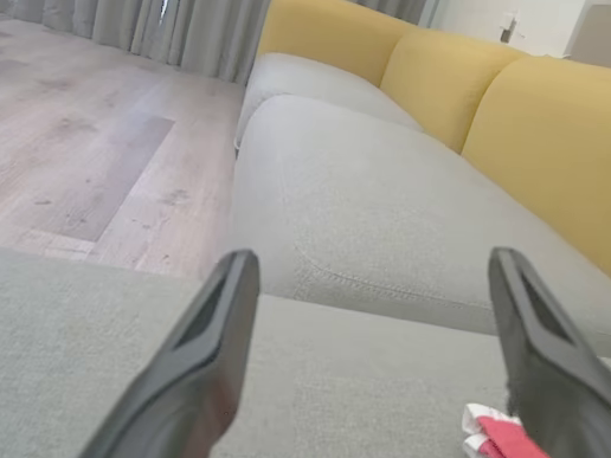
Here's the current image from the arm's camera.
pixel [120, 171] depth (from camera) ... 5.4 feet
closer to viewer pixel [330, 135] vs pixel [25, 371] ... pixel [25, 371]
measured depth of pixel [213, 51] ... 11.6 feet
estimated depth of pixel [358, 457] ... 0.9 feet
